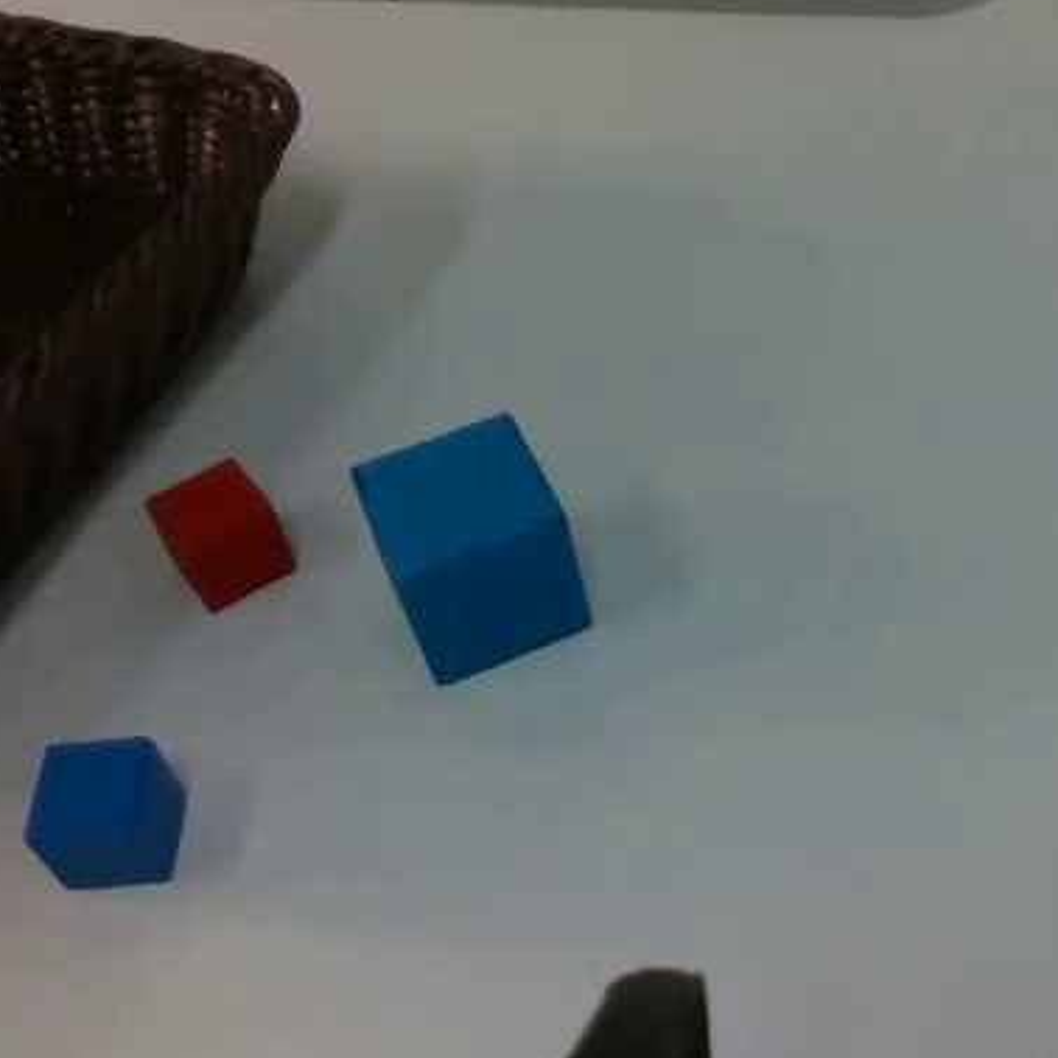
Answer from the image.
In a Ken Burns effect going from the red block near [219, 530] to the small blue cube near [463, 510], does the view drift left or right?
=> right
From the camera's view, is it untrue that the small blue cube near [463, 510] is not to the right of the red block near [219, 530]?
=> yes
